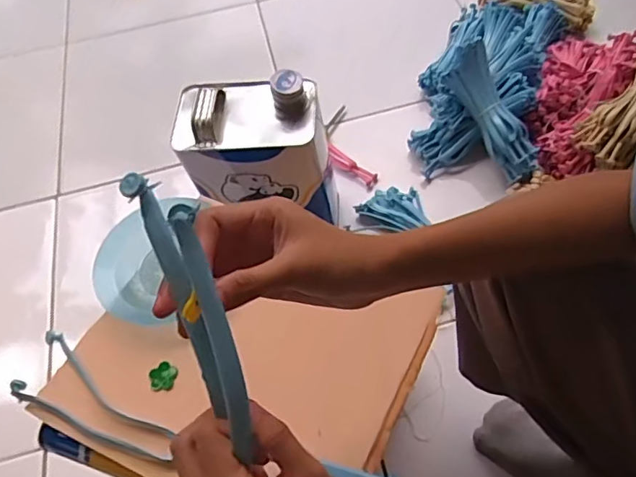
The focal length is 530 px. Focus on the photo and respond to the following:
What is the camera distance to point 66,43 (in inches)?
42.91

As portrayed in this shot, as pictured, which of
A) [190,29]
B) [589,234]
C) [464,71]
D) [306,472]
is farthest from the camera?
[190,29]

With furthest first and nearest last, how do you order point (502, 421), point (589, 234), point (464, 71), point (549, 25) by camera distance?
point (549, 25) > point (464, 71) > point (502, 421) > point (589, 234)

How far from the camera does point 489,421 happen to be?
24.82 inches

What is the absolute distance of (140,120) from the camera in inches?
49.08

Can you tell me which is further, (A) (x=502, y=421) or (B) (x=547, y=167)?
(B) (x=547, y=167)

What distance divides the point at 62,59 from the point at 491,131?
34.19 inches

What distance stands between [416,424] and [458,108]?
17.85 inches

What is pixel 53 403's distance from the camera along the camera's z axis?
0.47 meters

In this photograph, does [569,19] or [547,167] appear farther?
[569,19]

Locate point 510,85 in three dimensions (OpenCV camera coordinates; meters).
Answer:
(0.294, -0.234, 0.771)

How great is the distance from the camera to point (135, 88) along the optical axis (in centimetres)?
118.7

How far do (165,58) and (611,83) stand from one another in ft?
2.86

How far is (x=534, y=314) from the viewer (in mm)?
394

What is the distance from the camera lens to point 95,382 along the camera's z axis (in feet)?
1.58

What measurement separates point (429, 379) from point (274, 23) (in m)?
0.78

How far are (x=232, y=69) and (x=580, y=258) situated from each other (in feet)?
3.22

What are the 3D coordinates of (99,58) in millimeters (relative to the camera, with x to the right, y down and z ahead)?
(-437, -367, 1120)

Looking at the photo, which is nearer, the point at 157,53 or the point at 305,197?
the point at 305,197

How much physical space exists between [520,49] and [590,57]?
0.406ft

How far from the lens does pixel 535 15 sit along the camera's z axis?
867mm

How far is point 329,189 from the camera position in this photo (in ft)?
2.75

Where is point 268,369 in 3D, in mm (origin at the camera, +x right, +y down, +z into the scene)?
(-40, 112, 470)
